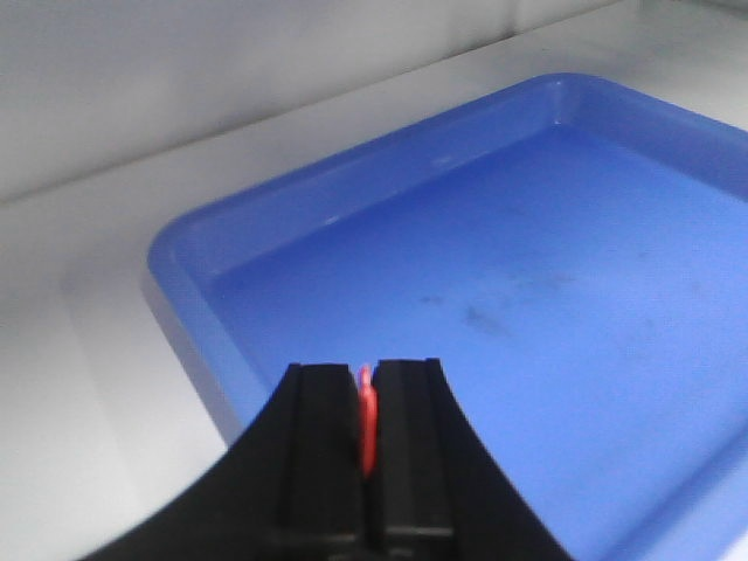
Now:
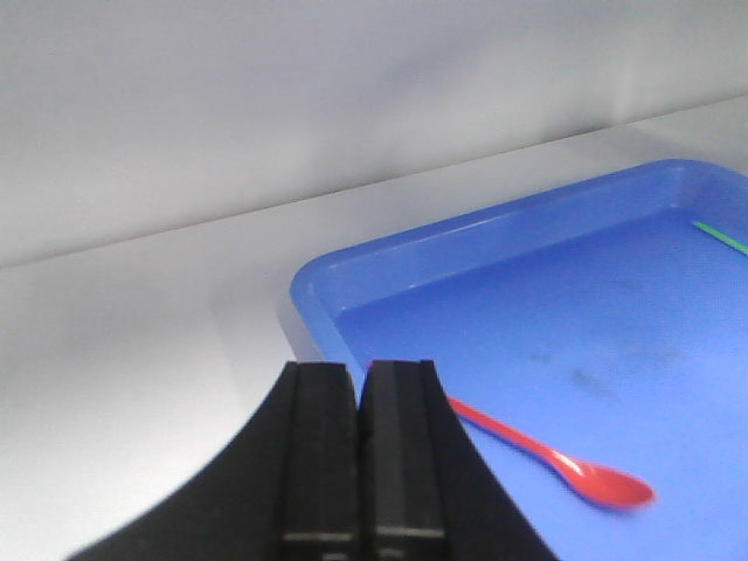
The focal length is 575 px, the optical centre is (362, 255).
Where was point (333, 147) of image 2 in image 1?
[193, 87]
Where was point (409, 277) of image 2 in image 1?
[289, 227]
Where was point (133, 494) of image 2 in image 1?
out of view
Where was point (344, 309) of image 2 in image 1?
[217, 272]
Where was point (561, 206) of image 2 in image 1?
[445, 133]
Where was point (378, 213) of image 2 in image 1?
[253, 158]
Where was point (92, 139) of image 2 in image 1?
out of view
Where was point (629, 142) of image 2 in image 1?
[510, 59]
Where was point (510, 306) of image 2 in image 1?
[399, 247]
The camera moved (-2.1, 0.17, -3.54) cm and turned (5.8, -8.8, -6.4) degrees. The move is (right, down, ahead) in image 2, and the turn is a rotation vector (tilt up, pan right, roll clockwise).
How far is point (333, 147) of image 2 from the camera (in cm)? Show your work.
In image 1: (193, 87)
Lens distortion: small
Without the rotation = (193, 87) rotated by (-5.8, 8.8, 6.4) degrees = (304, 141)
Shift in x = 304 - 333 = -29 px
Pixels from centre = 304 - 362 = -58 px
Depth = (focal length × move right - pixels from centre × move ahead) / shift = (575 × (-2.1) - (-58) × (-3.54)) / (-29) = (-1207.5 - 205.32) / (-29) = -1412.82 / (-29) = 48.7 cm
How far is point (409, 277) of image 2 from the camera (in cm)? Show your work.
In image 1: (289, 227)
Lens distortion: small
Without the rotation = (289, 227) rotated by (-5.8, 8.8, 6.4) degrees = (378, 282)
Shift in x = 378 - 409 = -31 px
Pixels from centre = 378 - 362 = 16 px
Depth = (focal length × move right - pixels from centre × move ahead) / shift = (575 × (-2.1) - 16 × (-3.54)) / (-31) = (-1207.5 - (-56.64)) / (-31) = -1150.86 / (-31) = 37.1 cm
